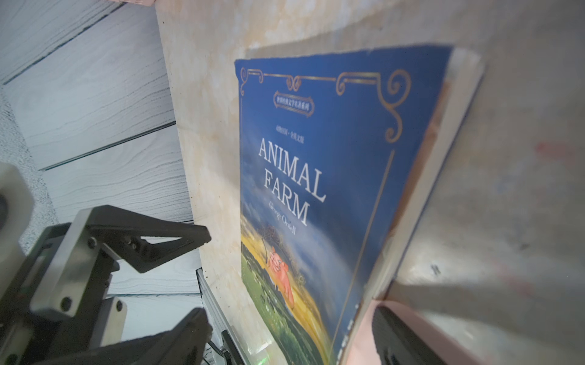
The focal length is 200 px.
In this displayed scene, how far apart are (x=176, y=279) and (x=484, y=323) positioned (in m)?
0.612

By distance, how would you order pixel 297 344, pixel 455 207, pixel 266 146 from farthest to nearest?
pixel 297 344 > pixel 266 146 > pixel 455 207

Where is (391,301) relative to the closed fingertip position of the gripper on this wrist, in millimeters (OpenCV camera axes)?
(42, -4, 0)

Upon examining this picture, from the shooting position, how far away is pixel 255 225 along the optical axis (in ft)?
0.599

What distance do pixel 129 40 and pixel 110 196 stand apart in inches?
10.80

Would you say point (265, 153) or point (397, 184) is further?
point (265, 153)

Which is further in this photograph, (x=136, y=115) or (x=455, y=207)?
(x=136, y=115)

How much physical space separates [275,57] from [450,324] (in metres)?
0.149

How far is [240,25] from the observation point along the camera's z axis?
0.149 meters

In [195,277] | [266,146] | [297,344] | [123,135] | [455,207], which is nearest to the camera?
[455,207]

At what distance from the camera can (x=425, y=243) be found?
0.256ft

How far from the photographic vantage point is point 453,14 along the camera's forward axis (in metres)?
0.059

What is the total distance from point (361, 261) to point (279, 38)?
0.399 feet

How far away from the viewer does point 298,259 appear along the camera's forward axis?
13.5cm

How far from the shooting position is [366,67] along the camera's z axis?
74 mm

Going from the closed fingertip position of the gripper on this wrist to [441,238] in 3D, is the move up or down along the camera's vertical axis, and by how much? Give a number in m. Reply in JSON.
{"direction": "up", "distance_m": 0.036}

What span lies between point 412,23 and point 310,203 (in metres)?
0.080

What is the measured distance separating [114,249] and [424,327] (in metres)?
0.203

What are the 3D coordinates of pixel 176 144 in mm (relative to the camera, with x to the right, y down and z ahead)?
(-242, -95, 438)

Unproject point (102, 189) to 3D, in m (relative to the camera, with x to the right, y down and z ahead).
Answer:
(-0.363, -0.006, 0.397)

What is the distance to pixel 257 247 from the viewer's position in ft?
0.618

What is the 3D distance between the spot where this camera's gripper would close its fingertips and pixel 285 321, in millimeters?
91

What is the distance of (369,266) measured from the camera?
0.294ft

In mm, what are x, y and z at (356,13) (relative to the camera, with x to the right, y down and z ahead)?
(26, -66, 81)

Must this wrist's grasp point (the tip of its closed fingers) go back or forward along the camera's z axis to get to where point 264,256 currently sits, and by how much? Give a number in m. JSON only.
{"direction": "forward", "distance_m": 0.084}

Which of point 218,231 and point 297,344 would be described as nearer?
point 297,344

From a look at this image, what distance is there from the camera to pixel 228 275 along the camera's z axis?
318mm
